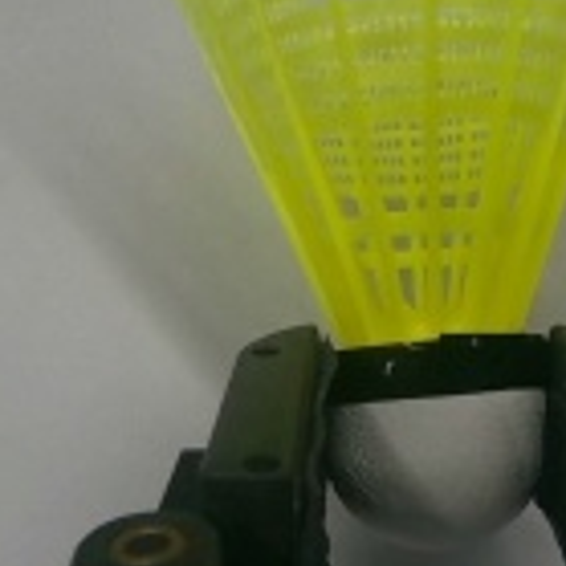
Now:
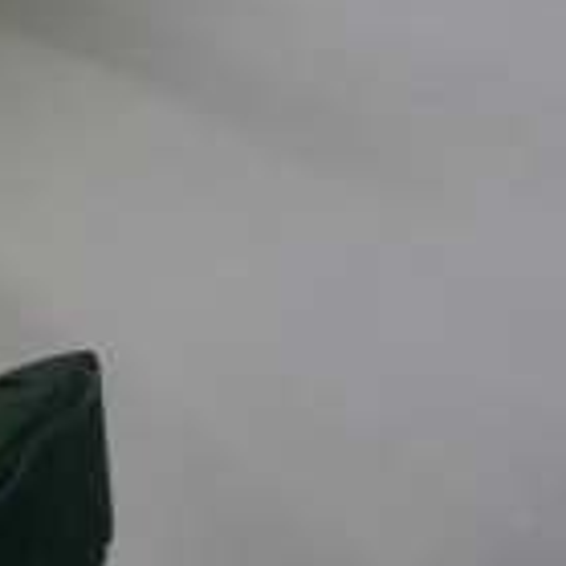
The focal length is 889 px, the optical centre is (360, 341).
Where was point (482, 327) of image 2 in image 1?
out of view
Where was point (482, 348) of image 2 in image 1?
out of view
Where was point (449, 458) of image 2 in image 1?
out of view
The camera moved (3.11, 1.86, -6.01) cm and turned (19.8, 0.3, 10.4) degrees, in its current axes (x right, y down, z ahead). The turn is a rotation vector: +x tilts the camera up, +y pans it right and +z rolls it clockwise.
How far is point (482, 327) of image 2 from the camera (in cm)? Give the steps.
Same point in image 1: out of view, so can't triangulate
Depth by eye ≈ 20.3 cm
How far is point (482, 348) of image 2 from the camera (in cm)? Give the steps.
Same point in image 1: out of view, so can't triangulate
Depth by eye ≈ 20.0 cm
